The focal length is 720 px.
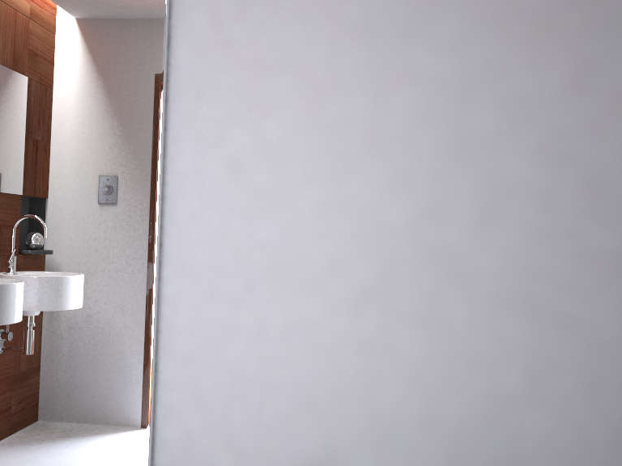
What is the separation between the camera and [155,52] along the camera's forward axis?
1472 mm

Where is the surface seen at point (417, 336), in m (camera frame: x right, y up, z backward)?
(0.21, -0.21, -1.44)

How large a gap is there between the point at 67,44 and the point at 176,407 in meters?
0.79

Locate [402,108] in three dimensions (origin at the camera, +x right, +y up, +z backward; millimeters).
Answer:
(184, 251, -1446)

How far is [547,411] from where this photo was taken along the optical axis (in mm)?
1415

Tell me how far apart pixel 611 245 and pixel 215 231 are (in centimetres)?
78

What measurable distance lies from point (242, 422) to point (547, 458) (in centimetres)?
60

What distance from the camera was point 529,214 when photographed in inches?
55.9

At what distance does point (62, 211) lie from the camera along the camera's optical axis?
1.49 meters

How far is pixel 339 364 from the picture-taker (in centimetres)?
145

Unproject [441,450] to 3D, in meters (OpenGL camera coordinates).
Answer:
(0.26, -0.43, -1.43)

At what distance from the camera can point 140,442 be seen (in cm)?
147

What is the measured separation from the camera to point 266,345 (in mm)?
1467

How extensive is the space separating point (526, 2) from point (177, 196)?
81 cm

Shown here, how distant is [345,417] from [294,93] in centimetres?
66

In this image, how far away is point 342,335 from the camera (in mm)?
1453

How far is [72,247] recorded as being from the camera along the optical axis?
1.48 m

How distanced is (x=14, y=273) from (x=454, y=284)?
2.98 feet
